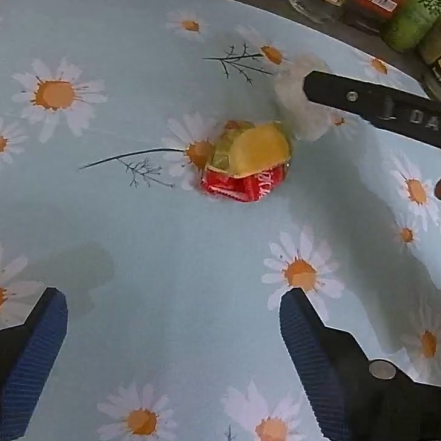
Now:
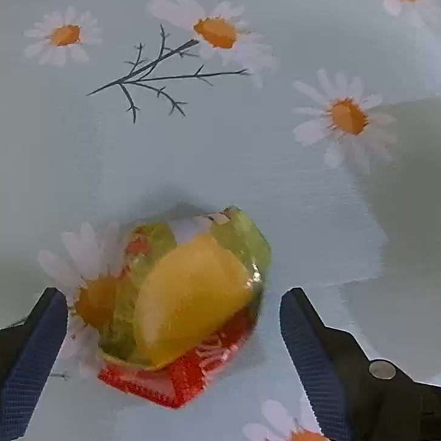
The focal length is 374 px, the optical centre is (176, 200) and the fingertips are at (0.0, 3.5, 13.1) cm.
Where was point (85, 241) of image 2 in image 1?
[196, 121]
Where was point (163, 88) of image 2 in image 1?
[243, 70]
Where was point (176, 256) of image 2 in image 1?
[255, 130]
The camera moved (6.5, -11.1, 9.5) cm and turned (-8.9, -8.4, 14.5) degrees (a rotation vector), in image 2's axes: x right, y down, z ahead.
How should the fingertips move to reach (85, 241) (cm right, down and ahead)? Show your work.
Same point in image 1: (196, 121)
Lens distortion: small
Without the rotation = (196, 121) rotated by (8.9, 8.4, -14.5) degrees = (224, 47)
Disparity in y = 47 − 241 = -194 px
Pixels from centre = 47 − 200 = -153 px
Depth = (focal length × move down − pixels from centre × move ahead) / disparity = (374 × (-11.1) − (-153) × 9.5) / (-194) = (-4151.4 − (-1453.5)) / (-194) = -2697.9 / (-194) = 13.9 cm
Right of the camera = (x − centre x) × depth / focal length = (85 − 176) × 13.9 / 374 = -3.4 cm
Down from the camera = (y − centre y) × depth / focal length = (241 − 200) × 13.9 / 374 = 1.5 cm
From the fingertips = (right, down, depth) − fingertips = (-3.4, 1.5, 13.9) − (0.0, 3.5, 13.1) = (-3.4, -2.0, 0.8) cm
Would closing now pinch that exact spot? maybe
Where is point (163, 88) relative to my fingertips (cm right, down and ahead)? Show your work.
Same point in image 1: (243, 70)
Lens distortion: too large to triangulate
Depth ≈ 16.0 cm
Right of the camera = (x − centre x) × depth / focal length = (163 − 176) × 16.0 / 374 = -0.6 cm
Down from the camera = (y − centre y) × depth / focal length = (88 − 200) × 16.0 / 374 = -4.8 cm
From the fingertips = (right, down, depth) − fingertips = (-0.6, -4.8, 16.0) − (0.0, 3.5, 13.1) = (-0.6, -8.3, 2.9) cm
Would closing now pinch that exact spot? no
